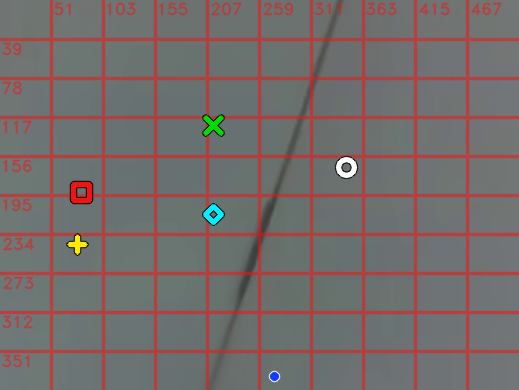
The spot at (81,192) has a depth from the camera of 60.2 cm.
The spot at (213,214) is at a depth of 53.0 cm.
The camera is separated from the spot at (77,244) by 59.8 cm.
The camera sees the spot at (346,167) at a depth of 48.0 cm.
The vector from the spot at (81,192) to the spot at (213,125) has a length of 10.4 cm.
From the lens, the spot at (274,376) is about 49.2 cm away.
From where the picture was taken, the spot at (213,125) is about 53.8 cm away.
